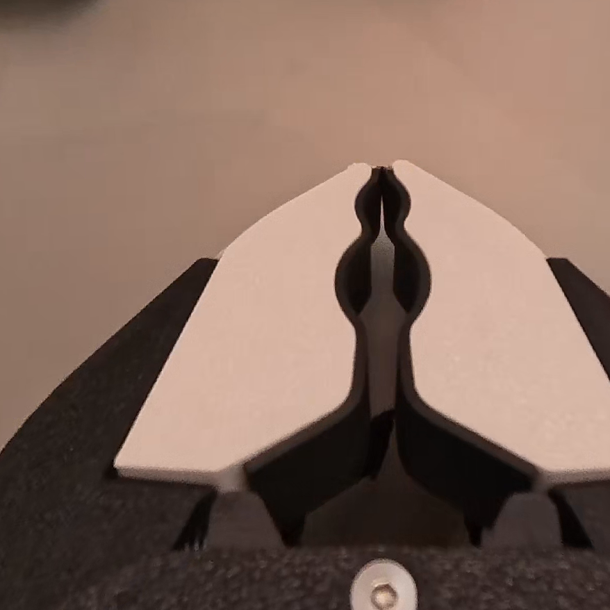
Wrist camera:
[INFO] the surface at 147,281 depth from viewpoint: 16.6 cm
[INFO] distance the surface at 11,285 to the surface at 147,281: 3.8 cm
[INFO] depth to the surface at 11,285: 17.2 cm
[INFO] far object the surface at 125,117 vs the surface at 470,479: the surface at 125,117
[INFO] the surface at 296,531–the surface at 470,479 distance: 8.3 cm
